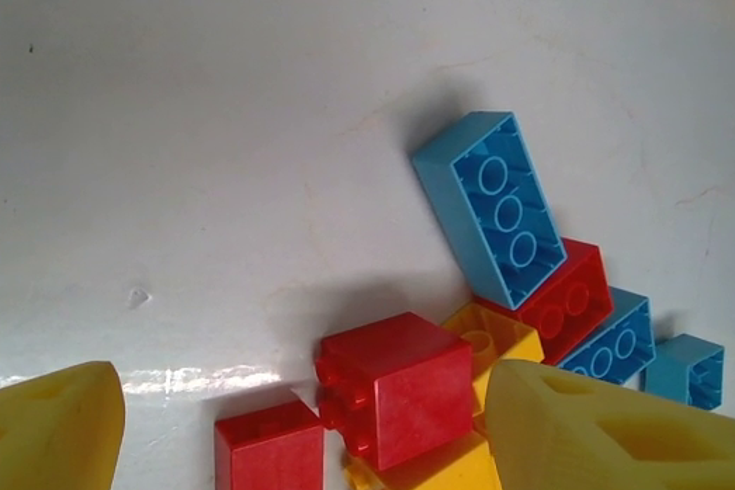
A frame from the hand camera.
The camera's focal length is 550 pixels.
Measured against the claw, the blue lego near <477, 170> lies right.
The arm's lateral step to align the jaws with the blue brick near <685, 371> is 180 millimeters right.
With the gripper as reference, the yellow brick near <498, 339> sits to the right.
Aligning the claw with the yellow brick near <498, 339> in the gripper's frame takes 71 millimeters right and 64 millimeters down.
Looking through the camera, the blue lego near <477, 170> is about 180 millimeters away.
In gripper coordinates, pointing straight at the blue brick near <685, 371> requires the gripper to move down.
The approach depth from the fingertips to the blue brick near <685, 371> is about 125 millimeters.
